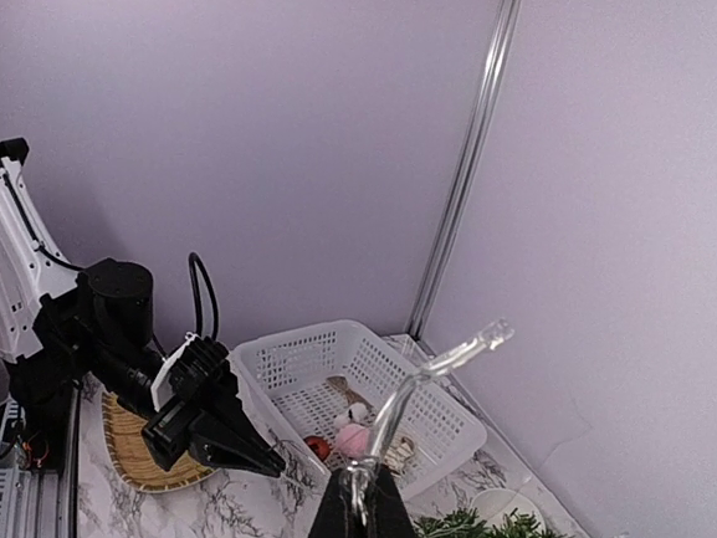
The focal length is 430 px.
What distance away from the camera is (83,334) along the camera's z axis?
33.6 cm

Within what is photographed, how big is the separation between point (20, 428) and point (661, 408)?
3.072 feet

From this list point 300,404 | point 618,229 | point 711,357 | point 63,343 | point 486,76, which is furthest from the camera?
point 486,76

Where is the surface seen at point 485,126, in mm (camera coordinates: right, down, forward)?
(258, -290, 814)

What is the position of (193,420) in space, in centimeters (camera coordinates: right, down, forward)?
(-12.6, 11.6, 29.8)

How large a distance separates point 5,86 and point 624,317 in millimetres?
1000

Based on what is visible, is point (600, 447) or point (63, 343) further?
point (600, 447)

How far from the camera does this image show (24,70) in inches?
18.13

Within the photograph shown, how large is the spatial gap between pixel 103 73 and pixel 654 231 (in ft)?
2.750

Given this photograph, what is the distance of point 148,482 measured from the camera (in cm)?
46.6

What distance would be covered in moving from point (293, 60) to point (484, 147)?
0.416m

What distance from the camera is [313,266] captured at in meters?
0.842

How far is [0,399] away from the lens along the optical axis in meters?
0.506

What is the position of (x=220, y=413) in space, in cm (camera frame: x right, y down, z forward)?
(-10.9, 11.4, 31.5)

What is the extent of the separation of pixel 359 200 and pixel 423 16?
37.1 centimetres

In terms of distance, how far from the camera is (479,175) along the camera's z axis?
0.840 meters

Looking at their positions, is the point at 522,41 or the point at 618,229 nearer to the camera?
the point at 618,229

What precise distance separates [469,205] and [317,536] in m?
0.859

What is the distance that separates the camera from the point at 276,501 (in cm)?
52.3

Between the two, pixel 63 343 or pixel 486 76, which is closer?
pixel 63 343

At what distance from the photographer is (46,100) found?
49.9 cm

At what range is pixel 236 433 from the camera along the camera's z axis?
314 millimetres

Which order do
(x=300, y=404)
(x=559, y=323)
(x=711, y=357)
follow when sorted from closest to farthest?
(x=711, y=357)
(x=559, y=323)
(x=300, y=404)
